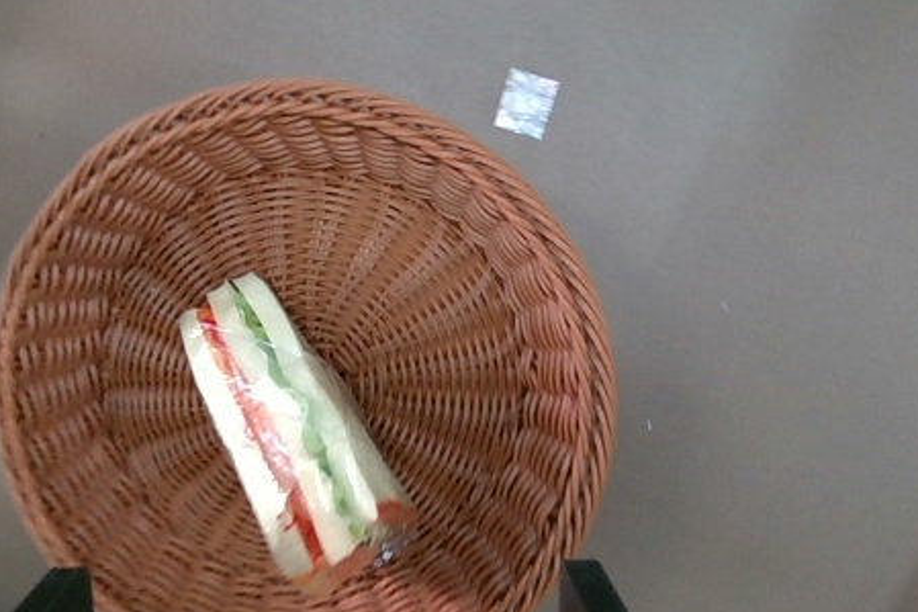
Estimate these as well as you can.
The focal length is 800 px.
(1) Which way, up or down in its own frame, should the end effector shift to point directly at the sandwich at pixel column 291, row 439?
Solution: Move the gripper down.
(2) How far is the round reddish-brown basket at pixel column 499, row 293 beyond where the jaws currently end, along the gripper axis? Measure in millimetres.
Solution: 242 mm or so.
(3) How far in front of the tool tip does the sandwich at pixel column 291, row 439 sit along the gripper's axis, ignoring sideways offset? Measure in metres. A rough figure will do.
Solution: About 0.16 m, forward only.
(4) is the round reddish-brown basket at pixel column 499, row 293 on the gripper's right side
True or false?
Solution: True
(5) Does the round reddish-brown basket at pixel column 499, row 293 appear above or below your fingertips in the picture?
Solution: The round reddish-brown basket at pixel column 499, row 293 appears above the fingertips in the picture.
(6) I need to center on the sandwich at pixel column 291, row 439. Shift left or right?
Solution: Left, that's it.
